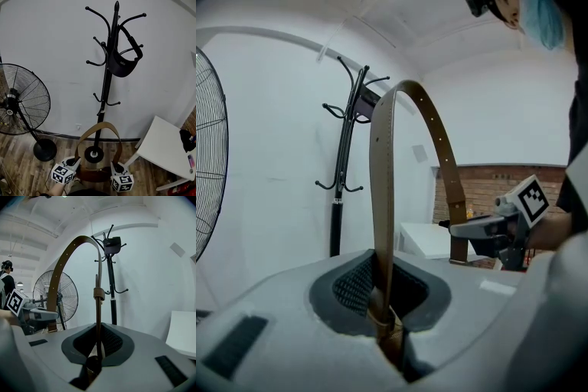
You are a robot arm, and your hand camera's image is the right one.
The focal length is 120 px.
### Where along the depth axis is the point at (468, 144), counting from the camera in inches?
45.5

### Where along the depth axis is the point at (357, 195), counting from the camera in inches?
33.9

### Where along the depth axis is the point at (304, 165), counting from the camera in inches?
21.9

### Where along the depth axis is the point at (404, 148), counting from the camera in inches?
50.2

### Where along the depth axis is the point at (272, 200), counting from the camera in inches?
17.2

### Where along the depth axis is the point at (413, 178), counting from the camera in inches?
55.9

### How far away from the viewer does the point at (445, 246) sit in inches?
25.4

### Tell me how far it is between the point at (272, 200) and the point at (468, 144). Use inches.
70.8

